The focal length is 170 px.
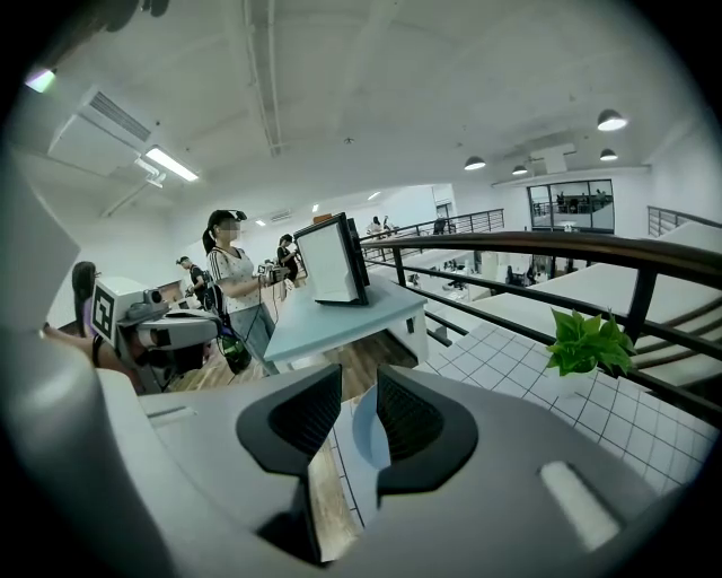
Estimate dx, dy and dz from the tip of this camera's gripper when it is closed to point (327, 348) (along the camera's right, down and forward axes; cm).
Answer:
(-14.5, 23.8, 60.0)

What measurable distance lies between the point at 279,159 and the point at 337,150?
126.1cm

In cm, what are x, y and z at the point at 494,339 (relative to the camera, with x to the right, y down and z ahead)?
(41.1, 17.9, 43.6)

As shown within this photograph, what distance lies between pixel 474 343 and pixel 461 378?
0.472ft

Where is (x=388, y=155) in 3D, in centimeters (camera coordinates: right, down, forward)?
(61.7, -298.9, 344.4)

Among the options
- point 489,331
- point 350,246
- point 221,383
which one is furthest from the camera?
point 221,383

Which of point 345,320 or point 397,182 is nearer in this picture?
point 345,320

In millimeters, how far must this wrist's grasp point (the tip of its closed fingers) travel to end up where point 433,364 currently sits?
432

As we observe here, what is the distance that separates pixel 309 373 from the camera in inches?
3.34

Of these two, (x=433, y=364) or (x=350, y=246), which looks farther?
(x=350, y=246)

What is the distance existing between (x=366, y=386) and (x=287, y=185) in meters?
3.842

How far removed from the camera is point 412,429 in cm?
6.5

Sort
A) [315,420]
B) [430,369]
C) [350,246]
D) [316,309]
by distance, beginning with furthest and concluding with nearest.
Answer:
[316,309]
[350,246]
[430,369]
[315,420]

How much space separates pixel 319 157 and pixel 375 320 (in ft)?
12.490

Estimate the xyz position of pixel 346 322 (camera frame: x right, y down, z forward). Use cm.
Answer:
(-7.2, 18.8, 77.5)

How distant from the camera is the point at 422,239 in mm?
987

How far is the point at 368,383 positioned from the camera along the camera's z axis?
1.253 metres

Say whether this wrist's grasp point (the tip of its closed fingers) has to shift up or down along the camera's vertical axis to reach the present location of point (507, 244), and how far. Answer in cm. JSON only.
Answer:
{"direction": "up", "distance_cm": 19.3}

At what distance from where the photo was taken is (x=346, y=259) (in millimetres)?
776

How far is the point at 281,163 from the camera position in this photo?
2.932m

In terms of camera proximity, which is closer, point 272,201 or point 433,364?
point 433,364

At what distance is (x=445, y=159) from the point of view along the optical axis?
3.805 m

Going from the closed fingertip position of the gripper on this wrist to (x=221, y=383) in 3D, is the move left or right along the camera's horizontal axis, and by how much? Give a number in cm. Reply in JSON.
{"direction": "left", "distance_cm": 167.0}

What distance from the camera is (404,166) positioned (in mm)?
3681

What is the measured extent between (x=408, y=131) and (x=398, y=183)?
130.8 centimetres

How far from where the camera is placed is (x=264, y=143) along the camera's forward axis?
2.452 m

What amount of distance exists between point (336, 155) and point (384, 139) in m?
1.166
